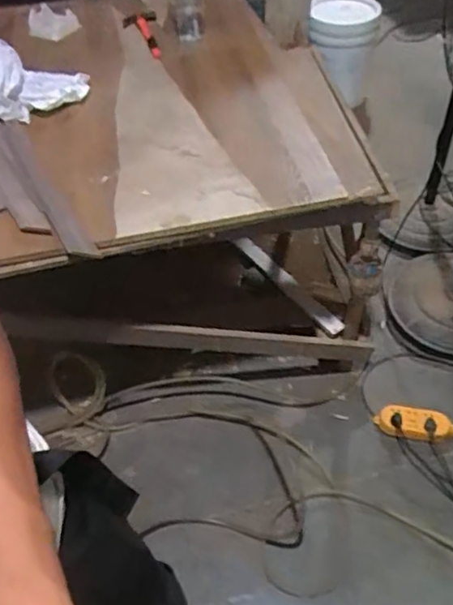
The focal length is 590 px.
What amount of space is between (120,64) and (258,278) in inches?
25.86

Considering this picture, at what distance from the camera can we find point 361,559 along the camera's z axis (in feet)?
4.24

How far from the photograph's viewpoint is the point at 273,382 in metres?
1.56

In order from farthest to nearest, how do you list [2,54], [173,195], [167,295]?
1. [167,295]
2. [2,54]
3. [173,195]

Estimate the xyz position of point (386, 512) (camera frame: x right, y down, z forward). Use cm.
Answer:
(36.4, 47.7, 135.0)

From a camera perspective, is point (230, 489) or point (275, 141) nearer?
point (275, 141)

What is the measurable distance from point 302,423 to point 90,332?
574mm

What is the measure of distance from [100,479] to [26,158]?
814 mm

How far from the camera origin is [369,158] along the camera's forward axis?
3.976 feet

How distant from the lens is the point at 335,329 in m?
1.51

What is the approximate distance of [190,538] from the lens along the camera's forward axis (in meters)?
1.34

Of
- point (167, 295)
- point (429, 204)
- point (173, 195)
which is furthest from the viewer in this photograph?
point (429, 204)

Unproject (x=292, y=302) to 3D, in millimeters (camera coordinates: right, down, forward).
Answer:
(179, -1, 1587)

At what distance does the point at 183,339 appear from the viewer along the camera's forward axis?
141.4 cm

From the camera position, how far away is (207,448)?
1465mm

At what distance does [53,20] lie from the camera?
1560 mm

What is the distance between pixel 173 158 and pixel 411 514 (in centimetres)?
94.3

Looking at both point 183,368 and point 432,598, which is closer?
point 432,598

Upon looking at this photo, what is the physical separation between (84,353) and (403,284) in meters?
0.90

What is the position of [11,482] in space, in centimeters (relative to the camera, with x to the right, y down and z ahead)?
(-12.4, 10.3, 34.6)

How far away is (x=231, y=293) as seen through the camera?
1.62 meters

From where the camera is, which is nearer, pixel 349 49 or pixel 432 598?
pixel 432 598

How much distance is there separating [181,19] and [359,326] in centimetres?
90.3
